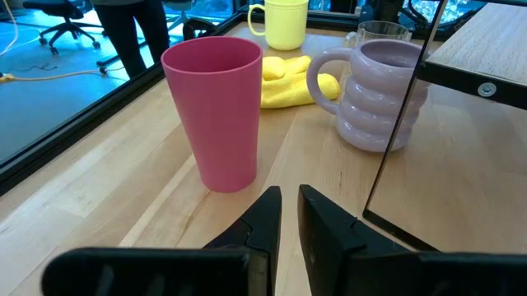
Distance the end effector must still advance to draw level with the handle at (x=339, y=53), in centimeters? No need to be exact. 21 centimeters
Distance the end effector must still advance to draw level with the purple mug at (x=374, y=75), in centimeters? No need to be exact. 16 centimeters
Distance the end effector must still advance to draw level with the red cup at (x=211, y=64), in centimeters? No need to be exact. 15 centimeters
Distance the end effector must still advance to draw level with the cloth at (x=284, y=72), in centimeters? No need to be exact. 35 centimeters
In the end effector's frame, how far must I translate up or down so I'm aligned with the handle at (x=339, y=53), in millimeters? up by 57 millimeters
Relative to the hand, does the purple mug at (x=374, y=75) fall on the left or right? right
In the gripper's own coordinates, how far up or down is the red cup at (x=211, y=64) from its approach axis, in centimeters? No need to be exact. up by 5 centimeters
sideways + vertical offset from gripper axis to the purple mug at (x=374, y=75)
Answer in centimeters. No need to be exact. right by 9 centimeters / up by 4 centimeters
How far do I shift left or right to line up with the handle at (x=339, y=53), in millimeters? right by 69 millimeters
